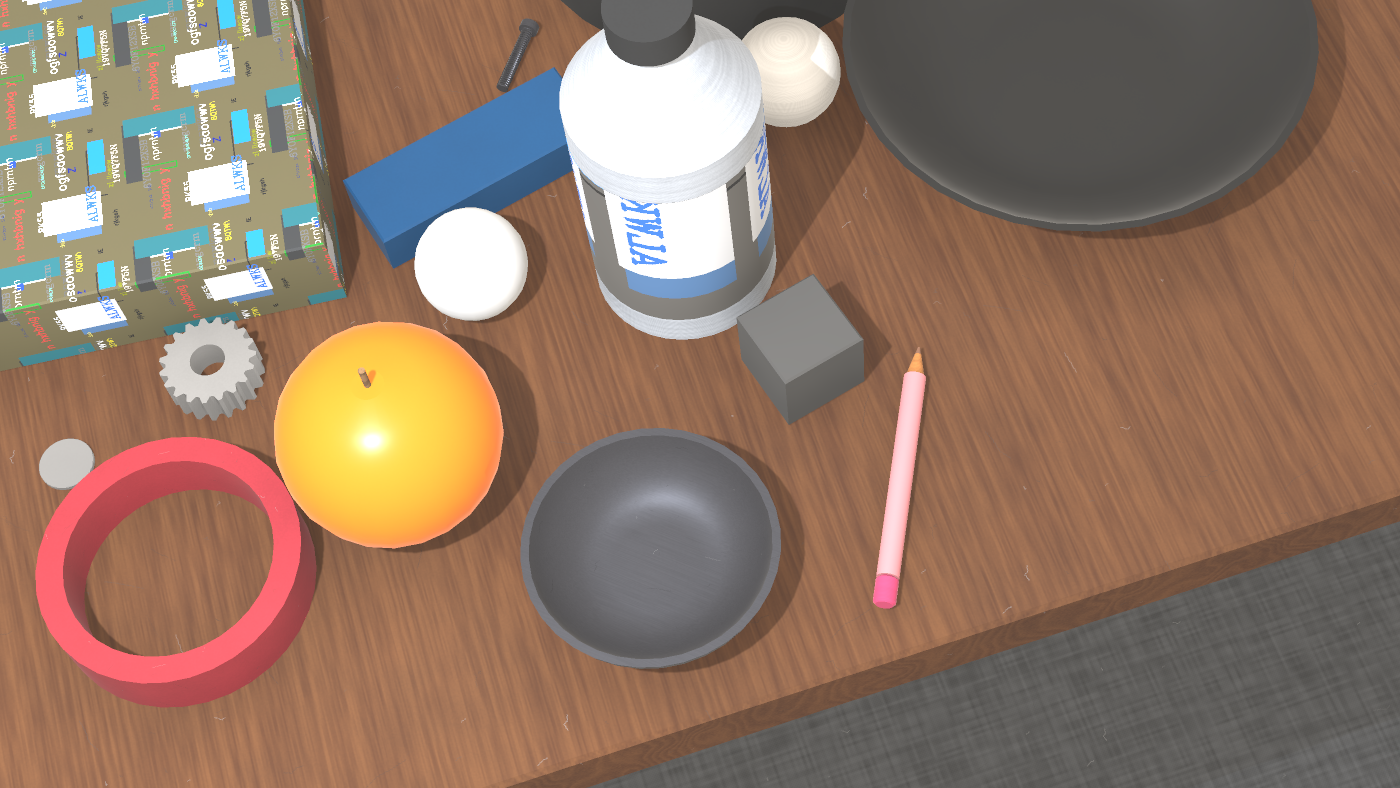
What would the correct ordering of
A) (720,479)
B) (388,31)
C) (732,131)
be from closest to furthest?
(732,131), (720,479), (388,31)

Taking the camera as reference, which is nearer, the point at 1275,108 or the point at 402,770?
the point at 402,770

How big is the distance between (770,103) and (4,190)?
0.296m

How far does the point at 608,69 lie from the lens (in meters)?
0.737

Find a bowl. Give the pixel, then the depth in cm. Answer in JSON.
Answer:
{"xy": [650, 548], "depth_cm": 79.9}

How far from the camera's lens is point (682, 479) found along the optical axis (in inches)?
31.67

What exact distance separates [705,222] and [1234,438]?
0.686ft

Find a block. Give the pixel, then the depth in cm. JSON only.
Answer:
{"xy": [801, 348], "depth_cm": 80.0}

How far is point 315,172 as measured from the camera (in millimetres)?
848

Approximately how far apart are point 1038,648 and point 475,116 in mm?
1012

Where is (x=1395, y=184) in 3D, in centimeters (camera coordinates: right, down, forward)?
(26.7, -8.0, 85.2)

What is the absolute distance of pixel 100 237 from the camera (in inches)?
32.95

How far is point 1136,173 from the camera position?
0.858 metres

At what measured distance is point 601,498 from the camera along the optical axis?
0.804m

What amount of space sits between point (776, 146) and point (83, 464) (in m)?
0.294

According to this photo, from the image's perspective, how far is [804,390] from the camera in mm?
806

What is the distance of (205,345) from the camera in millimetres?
842

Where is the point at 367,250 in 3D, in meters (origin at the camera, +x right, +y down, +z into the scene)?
(-0.131, -0.056, 0.873)

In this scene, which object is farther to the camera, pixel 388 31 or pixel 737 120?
pixel 388 31
